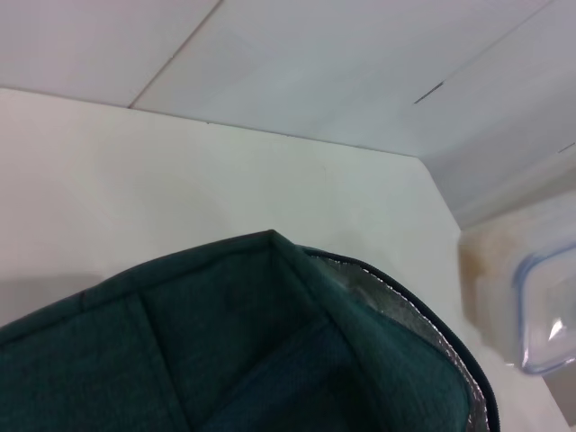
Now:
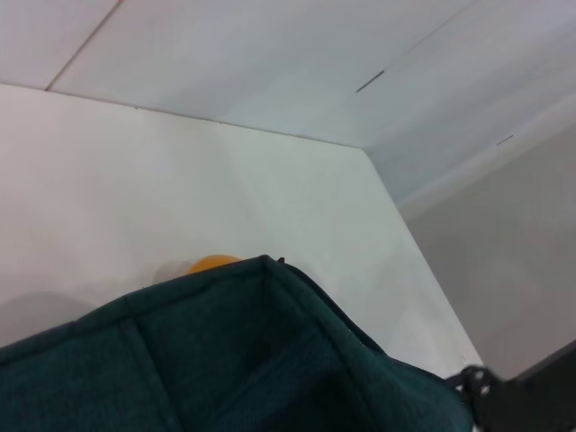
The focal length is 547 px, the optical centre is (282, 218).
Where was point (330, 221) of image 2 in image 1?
[387, 230]
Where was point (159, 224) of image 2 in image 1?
[227, 231]
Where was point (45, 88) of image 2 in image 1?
[128, 106]
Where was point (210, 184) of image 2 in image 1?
[272, 193]
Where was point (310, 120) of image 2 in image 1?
[368, 130]
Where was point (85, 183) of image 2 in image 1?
[162, 193]
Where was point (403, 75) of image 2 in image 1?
[462, 85]
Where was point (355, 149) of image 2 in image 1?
[412, 158]
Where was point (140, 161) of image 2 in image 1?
[210, 172]
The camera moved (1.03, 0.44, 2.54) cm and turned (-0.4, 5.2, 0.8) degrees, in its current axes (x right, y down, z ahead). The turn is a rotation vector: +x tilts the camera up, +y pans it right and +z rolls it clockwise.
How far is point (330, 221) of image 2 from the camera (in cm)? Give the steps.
Match in image 1: (387, 230)
Lens distortion: small
With the camera's turn undone = (387, 230) rotated by (0.4, -5.2, -0.8) degrees = (336, 225)
Parallax in x = 336 - 330 = 6 px, too small to triangulate
Estimated depth ≈ 72.4 cm
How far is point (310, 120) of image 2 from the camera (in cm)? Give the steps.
Match in image 1: (368, 130)
Lens distortion: small
With the camera's turn undone = (368, 130) rotated by (0.4, -5.2, -0.8) degrees = (317, 126)
Parallax in x = 317 - 310 = 7 px, too small to triangulate
Estimated depth ≈ 73.5 cm
